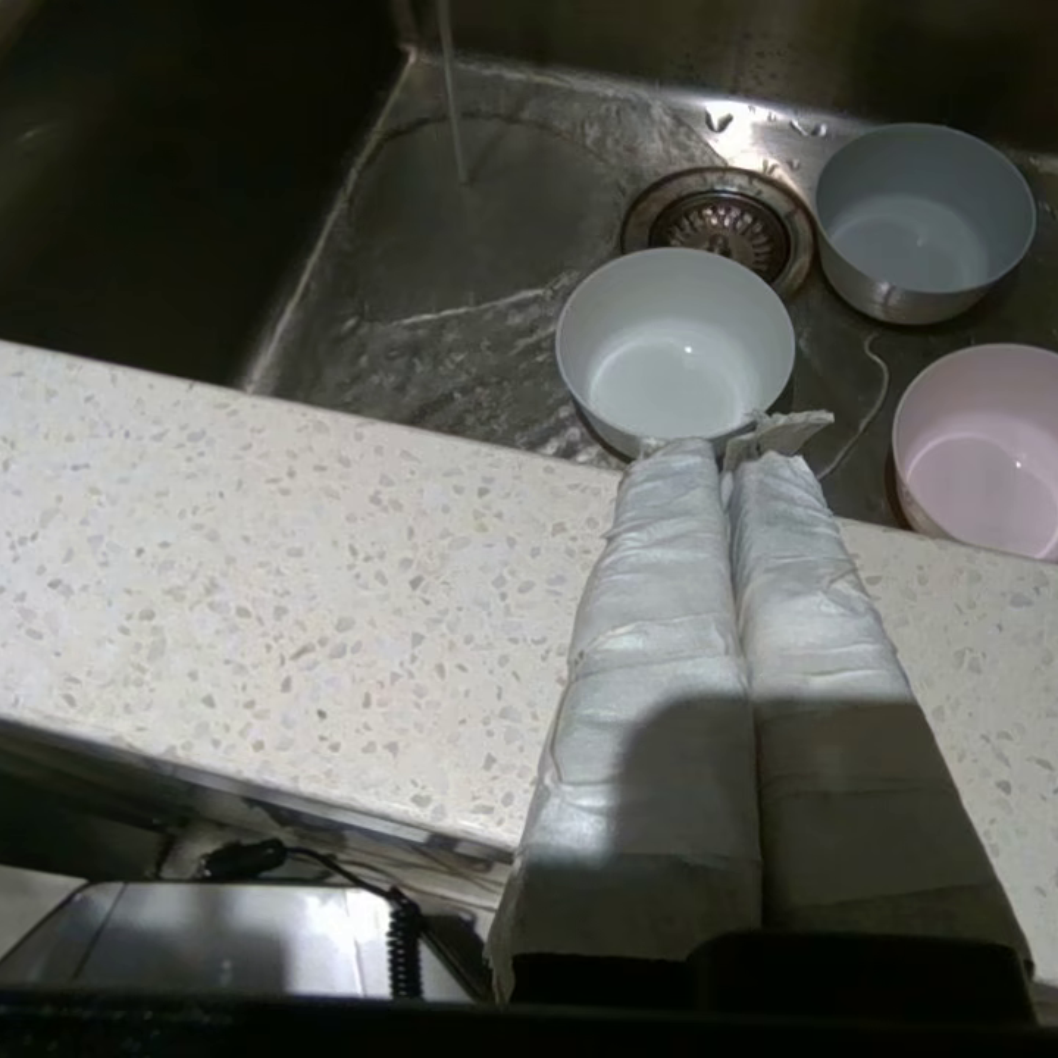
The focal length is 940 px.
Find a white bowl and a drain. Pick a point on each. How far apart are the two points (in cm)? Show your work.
White bowl: pixel (672, 321), depth ≈ 53.5 cm
Drain: pixel (717, 210), depth ≈ 58.2 cm
Offset across the image ≈ 8.5 cm
Depth offset = 58.2 - 53.5 = 4.7 cm
Total distance = sqrt(offset across the image^2 + depth offset^2) = sqrt(8.5^2 + 4.7^2) = 9.7 cm
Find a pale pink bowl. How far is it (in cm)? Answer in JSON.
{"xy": [1017, 438], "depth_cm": 52.7}
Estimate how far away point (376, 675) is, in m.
0.22
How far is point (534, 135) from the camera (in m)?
0.61
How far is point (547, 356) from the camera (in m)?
0.54
